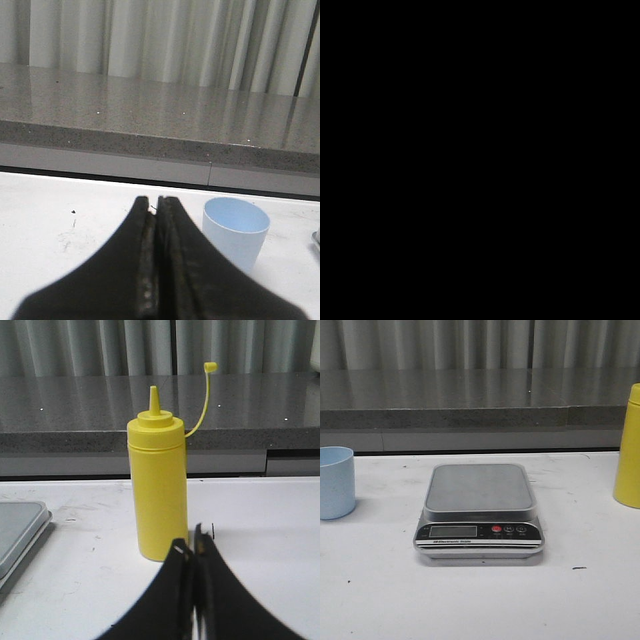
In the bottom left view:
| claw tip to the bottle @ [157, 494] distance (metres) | 0.24 |
